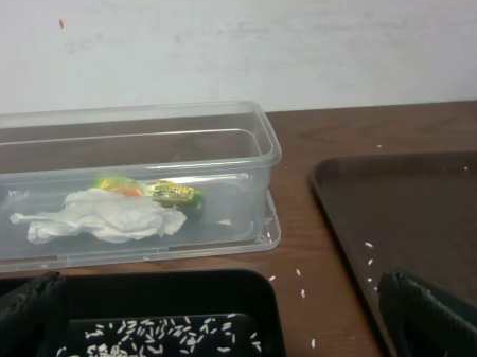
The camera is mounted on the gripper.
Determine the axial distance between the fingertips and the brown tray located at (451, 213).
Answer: ~0.233 meters
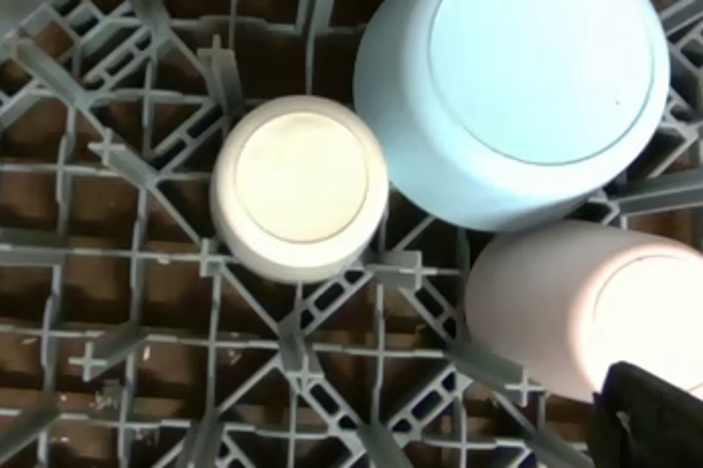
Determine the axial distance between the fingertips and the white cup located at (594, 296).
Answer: ~0.113 meters
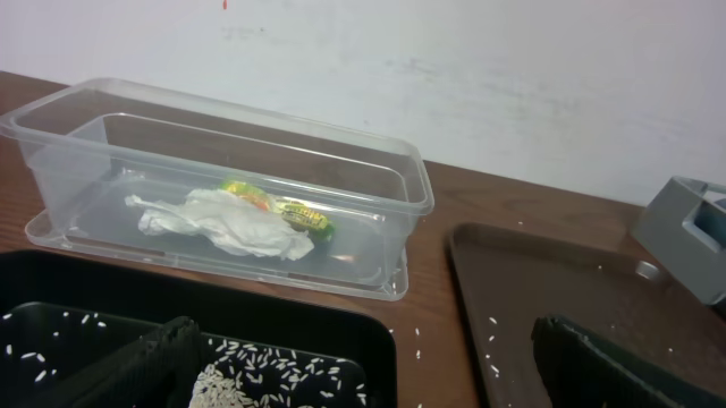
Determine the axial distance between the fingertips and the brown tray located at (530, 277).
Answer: ~0.259 meters
